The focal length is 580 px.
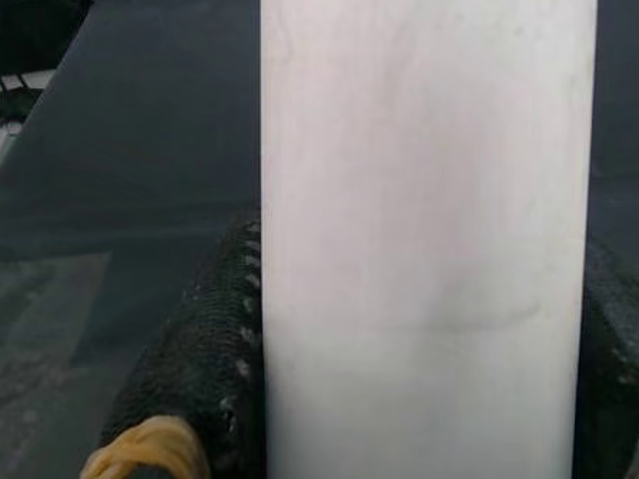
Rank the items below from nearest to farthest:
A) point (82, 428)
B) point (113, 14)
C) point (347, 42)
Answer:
point (347, 42) → point (82, 428) → point (113, 14)

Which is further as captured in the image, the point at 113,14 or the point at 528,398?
the point at 113,14

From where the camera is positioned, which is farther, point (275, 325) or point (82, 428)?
point (82, 428)

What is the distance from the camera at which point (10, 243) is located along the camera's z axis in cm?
23.2

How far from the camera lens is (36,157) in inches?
10.39

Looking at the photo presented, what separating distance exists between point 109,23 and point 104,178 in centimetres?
13.6

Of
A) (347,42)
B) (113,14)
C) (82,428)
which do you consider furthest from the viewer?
(113,14)

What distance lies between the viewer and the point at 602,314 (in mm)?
63

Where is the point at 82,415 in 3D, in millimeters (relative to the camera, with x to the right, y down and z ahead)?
(-71, 53, 180)

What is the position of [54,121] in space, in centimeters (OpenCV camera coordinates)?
(-12.7, -5.7, 27.9)

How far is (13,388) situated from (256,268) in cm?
15.5

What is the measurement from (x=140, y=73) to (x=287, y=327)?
10.49 inches

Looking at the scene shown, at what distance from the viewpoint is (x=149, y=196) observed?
0.775 feet

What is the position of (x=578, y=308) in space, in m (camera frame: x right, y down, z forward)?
(0.028, 0.007, 0.062)

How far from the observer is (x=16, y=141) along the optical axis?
10.88 inches

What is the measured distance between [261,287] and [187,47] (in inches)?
10.50

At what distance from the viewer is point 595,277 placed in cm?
6.7

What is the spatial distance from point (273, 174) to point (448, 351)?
26mm

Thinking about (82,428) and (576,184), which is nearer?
(576,184)

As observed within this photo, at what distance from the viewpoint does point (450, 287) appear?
0.06m

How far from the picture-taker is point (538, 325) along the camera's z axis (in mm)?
58

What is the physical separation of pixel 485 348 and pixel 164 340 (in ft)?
0.11

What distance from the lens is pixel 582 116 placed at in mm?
58
